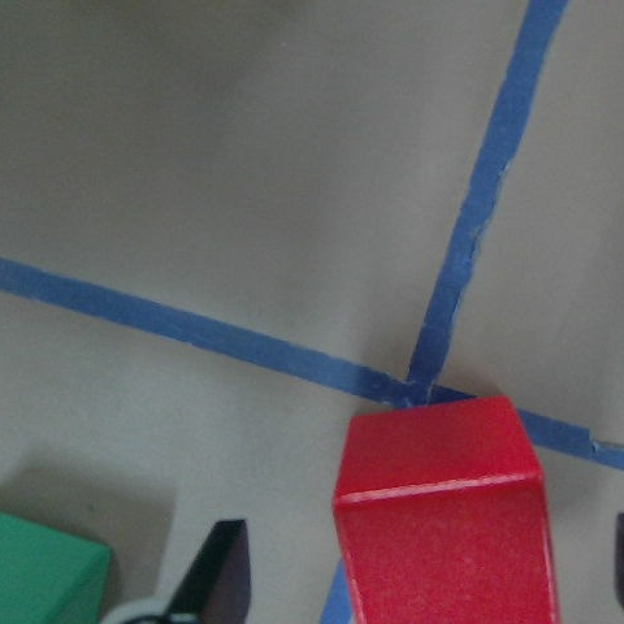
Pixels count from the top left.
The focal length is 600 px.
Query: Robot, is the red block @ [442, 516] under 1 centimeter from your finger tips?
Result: no
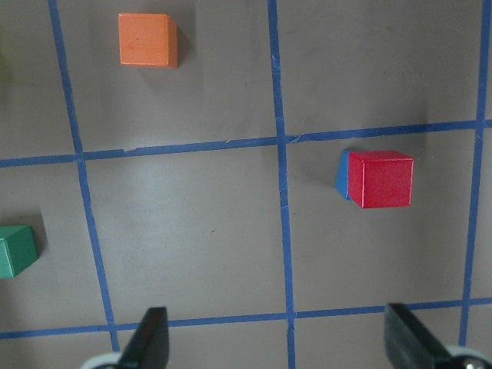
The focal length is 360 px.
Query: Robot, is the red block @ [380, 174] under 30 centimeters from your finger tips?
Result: yes
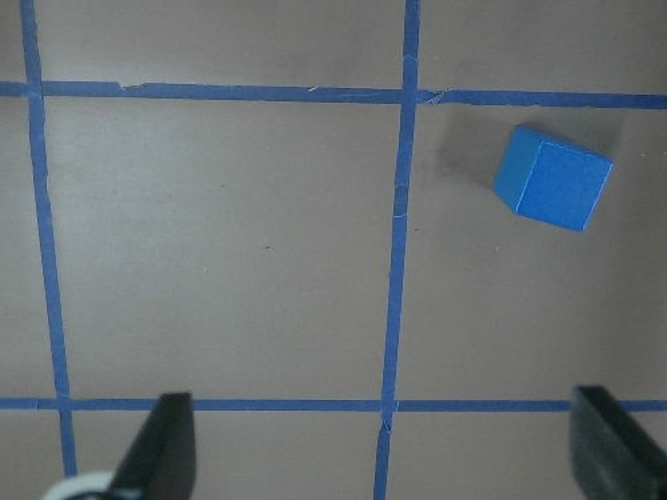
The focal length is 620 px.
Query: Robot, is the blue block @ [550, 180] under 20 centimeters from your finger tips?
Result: no
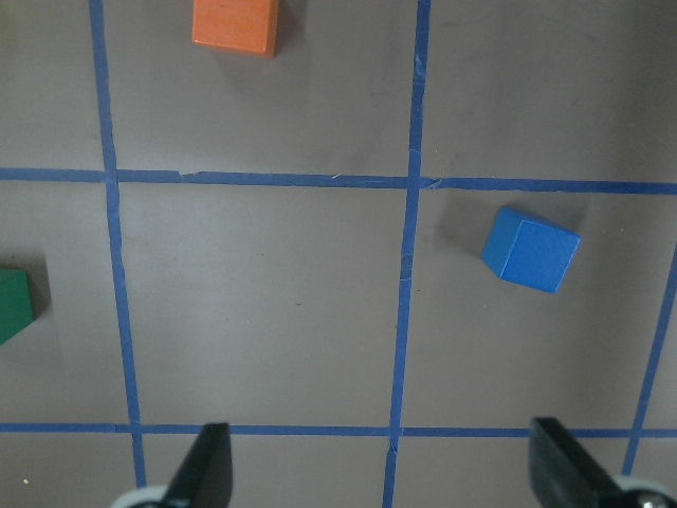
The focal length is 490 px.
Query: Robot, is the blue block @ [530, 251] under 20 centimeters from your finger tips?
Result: no
